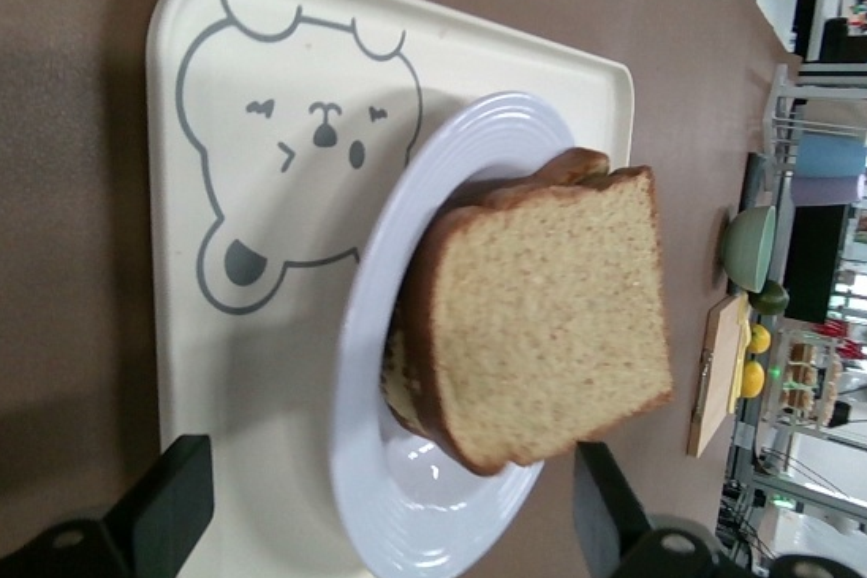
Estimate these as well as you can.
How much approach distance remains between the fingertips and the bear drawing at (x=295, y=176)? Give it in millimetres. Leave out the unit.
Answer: 57
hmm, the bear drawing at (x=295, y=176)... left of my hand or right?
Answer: left
